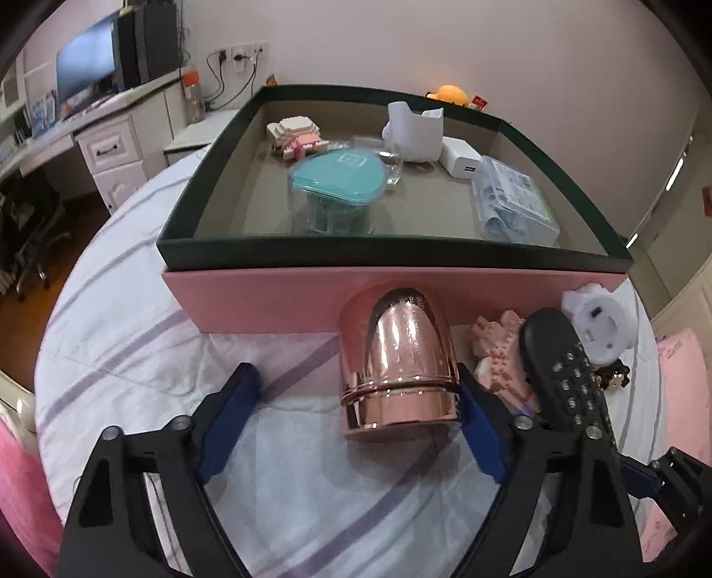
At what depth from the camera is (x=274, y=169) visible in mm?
202

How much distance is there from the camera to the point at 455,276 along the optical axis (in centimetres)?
10.2

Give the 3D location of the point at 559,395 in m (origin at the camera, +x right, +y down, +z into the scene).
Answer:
(0.084, 0.041, 0.080)

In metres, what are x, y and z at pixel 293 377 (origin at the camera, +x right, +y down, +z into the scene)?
(-0.024, 0.036, 0.113)

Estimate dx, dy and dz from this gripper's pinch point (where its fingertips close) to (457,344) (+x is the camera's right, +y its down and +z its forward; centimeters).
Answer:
(5.5, -0.8, 0.0)

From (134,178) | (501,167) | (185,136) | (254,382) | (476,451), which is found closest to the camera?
(476,451)

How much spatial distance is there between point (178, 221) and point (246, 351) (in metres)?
0.06

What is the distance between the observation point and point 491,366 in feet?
0.36

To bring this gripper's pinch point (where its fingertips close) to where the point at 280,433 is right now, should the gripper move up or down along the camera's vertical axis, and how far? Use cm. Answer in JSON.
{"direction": "down", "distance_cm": 2.2}

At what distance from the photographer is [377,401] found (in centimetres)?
8.1

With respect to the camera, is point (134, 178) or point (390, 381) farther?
point (134, 178)

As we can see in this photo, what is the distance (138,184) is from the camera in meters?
0.74

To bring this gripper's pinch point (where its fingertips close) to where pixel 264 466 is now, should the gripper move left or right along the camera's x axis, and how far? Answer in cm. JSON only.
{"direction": "left", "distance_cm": 3.3}

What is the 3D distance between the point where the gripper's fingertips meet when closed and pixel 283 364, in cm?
3.3

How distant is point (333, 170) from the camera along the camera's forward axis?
0.15 metres

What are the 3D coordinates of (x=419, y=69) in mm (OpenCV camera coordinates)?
(322, -1035, 923)

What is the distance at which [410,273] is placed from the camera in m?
0.10

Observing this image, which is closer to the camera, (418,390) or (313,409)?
(418,390)

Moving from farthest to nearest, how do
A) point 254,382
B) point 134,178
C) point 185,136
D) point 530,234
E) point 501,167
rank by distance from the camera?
point 185,136, point 134,178, point 501,167, point 530,234, point 254,382

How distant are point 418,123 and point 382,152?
52mm

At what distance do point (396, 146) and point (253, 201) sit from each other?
0.13 m

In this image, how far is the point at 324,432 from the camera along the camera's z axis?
10.0cm

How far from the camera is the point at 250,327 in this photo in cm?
11.6

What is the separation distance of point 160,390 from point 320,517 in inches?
3.44

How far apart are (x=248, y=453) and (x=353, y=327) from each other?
0.07 metres

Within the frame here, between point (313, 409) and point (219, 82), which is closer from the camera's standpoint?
point (313, 409)

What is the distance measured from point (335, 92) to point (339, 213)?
18.6 centimetres
